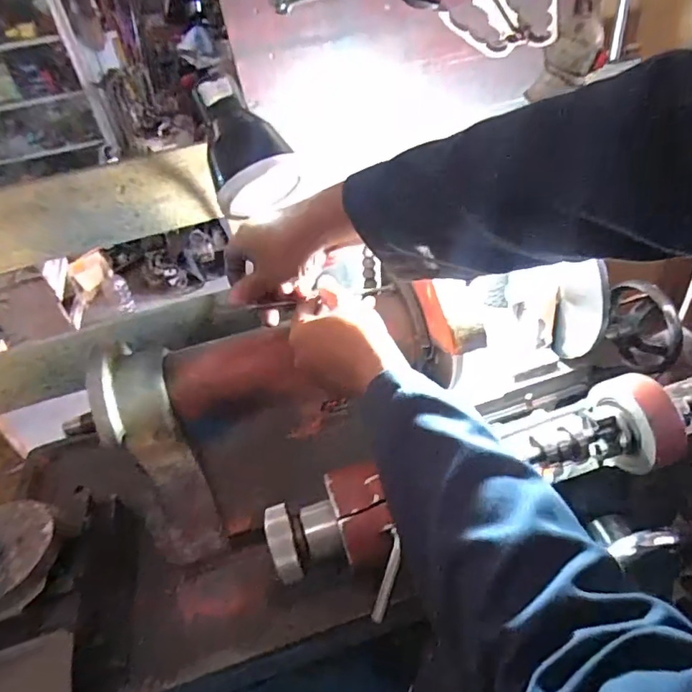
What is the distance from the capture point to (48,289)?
5.666ft

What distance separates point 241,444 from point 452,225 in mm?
337

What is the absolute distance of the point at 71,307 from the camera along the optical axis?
6.590 feet

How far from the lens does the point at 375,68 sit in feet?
2.140

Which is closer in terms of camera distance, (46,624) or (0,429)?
(46,624)

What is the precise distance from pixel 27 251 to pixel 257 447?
421 mm

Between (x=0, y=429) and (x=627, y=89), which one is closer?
(x=627, y=89)

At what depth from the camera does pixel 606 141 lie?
0.286 m

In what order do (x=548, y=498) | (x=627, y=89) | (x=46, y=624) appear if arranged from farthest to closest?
(x=46, y=624), (x=548, y=498), (x=627, y=89)

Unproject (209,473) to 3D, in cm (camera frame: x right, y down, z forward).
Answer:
(-15.0, 14.1, 53.8)

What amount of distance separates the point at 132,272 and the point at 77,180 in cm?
156.9

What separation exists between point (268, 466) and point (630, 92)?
1.535 feet

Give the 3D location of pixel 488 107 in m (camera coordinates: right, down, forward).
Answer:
(0.210, -0.353, 0.723)

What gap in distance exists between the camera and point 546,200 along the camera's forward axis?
1.009 feet

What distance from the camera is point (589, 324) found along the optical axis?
0.566 meters

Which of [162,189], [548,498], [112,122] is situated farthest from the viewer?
[112,122]

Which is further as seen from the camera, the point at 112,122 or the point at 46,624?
the point at 112,122

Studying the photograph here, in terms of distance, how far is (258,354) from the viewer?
0.496 m

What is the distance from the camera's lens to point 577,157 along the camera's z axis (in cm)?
29.5

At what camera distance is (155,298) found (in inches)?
86.10

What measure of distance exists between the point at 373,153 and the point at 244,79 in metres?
0.240

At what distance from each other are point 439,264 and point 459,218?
0.043 metres

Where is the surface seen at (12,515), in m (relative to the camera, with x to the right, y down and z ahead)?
(-0.332, 0.169, 0.487)
